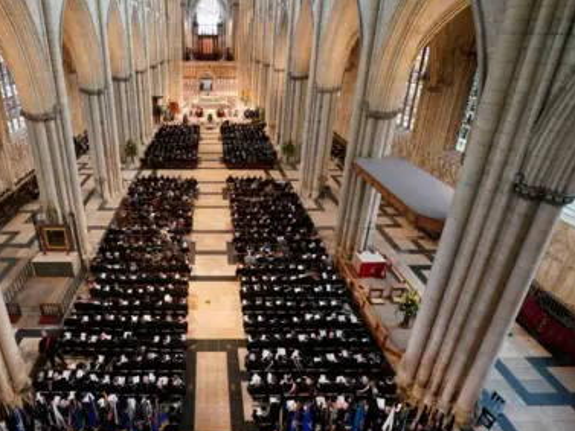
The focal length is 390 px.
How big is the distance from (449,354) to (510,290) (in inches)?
89.6

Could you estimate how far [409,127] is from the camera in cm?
2474

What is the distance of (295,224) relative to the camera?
1731 cm

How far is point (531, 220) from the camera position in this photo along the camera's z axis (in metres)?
7.71

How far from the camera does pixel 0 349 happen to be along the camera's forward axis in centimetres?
818

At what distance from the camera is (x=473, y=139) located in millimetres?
8169

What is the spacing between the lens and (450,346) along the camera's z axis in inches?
374

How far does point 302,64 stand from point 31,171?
59.6 feet

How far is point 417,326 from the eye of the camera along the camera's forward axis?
399 inches

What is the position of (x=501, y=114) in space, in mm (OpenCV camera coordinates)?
(3625, -1783, 7763)

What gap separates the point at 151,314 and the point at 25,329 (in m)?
4.05

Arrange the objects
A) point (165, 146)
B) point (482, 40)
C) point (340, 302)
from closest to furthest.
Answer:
point (482, 40), point (340, 302), point (165, 146)

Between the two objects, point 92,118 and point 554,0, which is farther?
point 92,118

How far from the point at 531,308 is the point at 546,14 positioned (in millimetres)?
9846

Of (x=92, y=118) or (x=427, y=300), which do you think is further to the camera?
(x=92, y=118)

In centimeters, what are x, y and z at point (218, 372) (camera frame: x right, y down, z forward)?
(-194, 428, 1048)

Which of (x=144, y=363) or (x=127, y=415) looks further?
(x=144, y=363)

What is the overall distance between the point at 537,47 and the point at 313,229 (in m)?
11.2

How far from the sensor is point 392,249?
18.1m

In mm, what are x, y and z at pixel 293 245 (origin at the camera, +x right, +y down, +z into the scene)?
(80, 1211, 15870)

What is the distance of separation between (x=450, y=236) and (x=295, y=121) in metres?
19.5

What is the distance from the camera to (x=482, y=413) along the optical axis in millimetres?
10095

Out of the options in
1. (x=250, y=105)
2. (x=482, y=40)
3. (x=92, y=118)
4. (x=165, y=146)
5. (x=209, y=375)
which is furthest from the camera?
(x=250, y=105)
